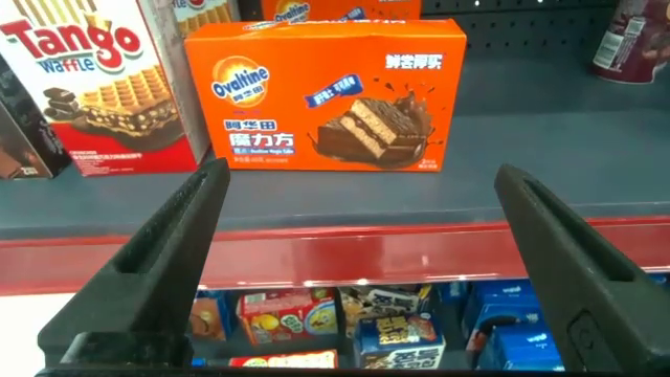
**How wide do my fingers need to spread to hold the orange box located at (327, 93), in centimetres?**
9.7 cm

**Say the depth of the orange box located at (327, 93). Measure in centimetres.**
21.5 cm

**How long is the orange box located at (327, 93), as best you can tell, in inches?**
6.4 in

